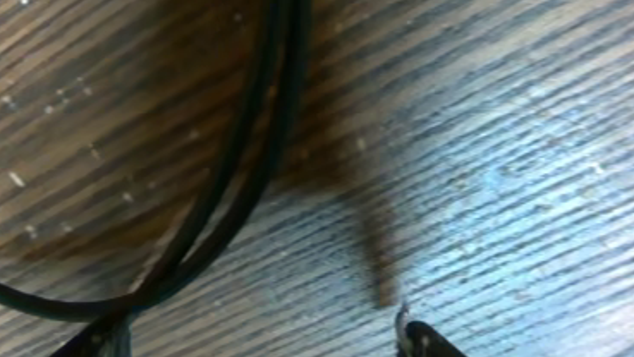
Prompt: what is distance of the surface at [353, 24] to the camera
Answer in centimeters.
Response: 8.3 centimeters

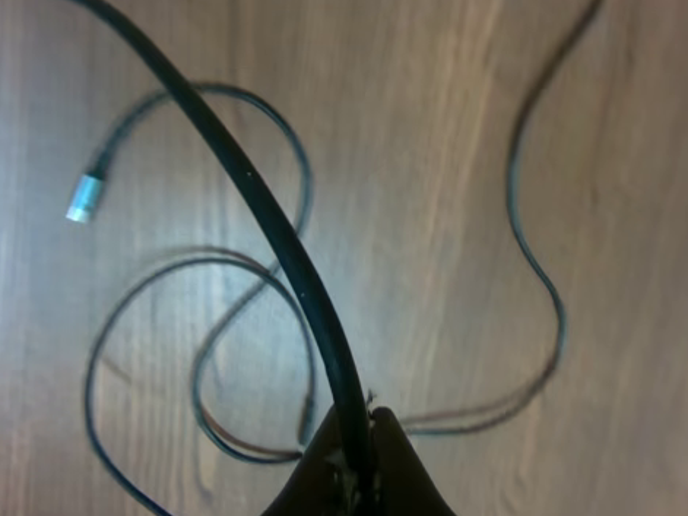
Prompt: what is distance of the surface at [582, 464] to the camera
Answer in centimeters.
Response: 45.3 centimeters

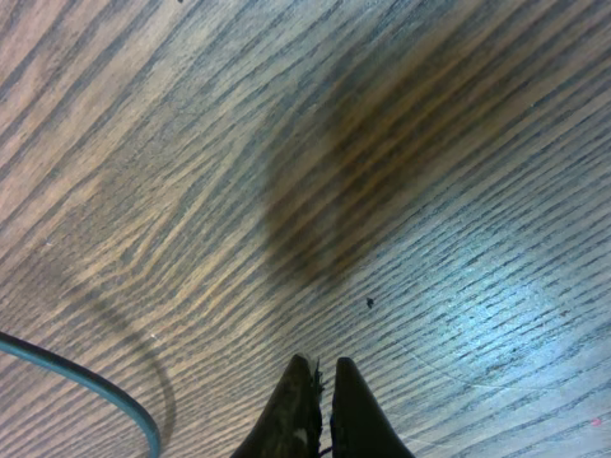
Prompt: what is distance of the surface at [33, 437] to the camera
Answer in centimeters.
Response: 18.1 centimeters

